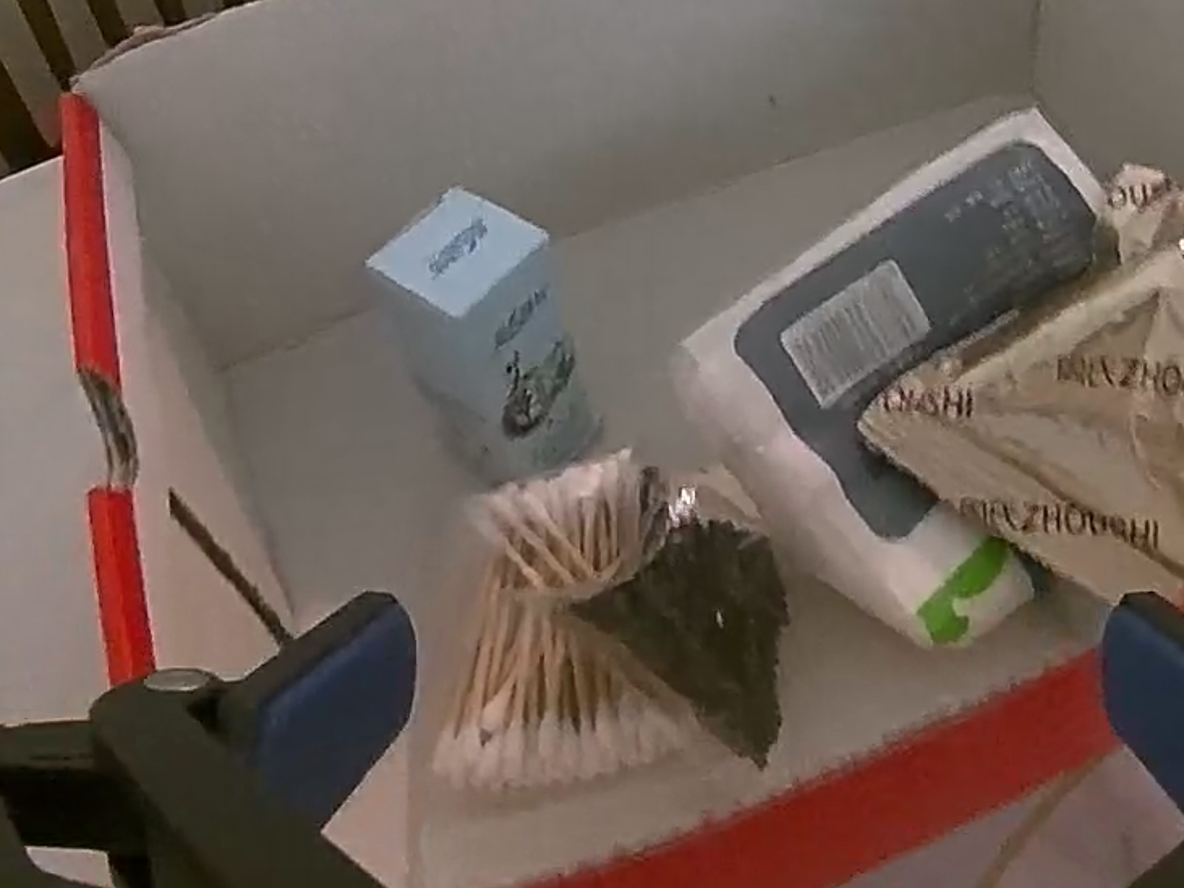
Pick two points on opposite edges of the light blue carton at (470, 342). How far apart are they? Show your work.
Physical size: about 3.8 cm
Edge pixels: (409, 367), (558, 308)
Apparent size = sqrt((558 - 409)^2 + (367 - 308)^2) = 160 px
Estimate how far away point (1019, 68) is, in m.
0.388
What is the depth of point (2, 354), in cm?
33.9
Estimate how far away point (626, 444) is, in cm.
31.5
